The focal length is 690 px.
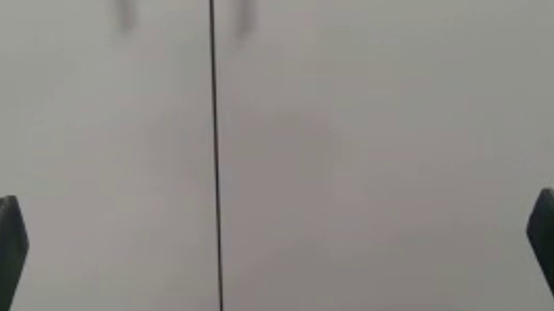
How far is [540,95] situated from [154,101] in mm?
275

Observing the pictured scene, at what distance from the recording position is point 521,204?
561 mm

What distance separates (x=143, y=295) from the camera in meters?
0.629

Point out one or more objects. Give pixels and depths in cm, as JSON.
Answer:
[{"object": "cupboard doors", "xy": [215, 110], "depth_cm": 51.4}]

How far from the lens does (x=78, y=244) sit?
23.34 inches

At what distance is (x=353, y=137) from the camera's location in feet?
1.716

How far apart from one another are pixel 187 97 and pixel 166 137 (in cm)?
3.9

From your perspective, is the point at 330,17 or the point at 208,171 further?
the point at 208,171

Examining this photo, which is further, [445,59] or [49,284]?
[49,284]

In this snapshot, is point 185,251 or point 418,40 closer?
point 418,40

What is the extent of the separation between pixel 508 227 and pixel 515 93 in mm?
129

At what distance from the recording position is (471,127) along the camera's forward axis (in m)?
0.518

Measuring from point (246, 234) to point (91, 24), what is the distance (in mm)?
216

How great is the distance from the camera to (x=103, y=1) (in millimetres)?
462

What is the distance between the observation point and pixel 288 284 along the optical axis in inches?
24.35

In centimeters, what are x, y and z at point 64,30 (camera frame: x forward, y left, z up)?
(47.4, 14.7, 8.5)

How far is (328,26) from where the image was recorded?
1.547 ft

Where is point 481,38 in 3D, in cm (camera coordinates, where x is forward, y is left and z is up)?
(47.7, -13.4, 7.6)
